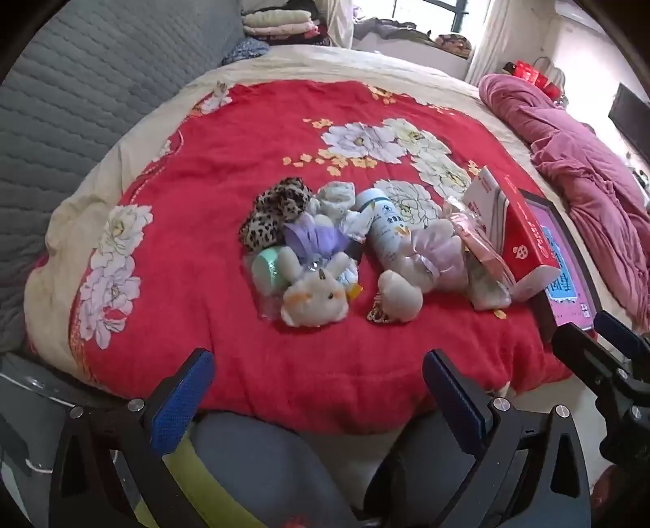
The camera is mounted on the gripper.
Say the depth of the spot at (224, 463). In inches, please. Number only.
6.1
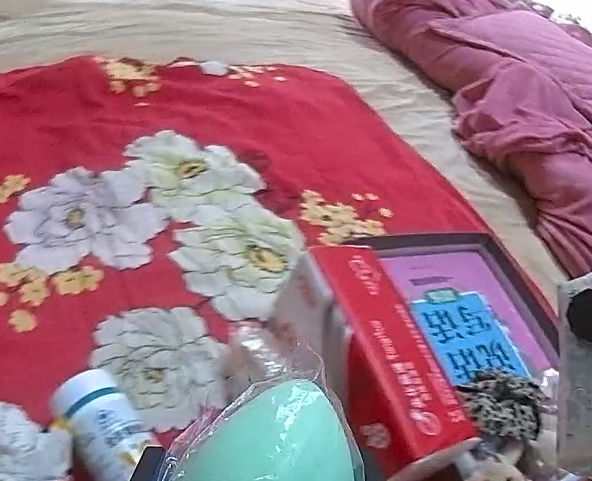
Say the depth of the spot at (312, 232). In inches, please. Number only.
20.4
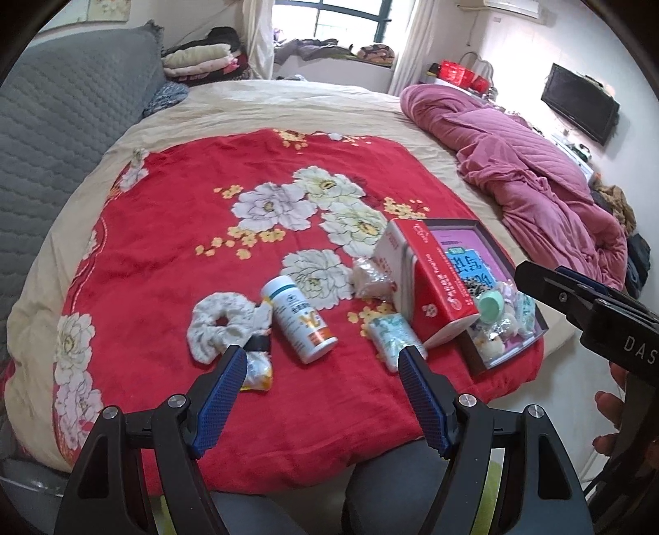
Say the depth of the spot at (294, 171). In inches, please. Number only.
21.6
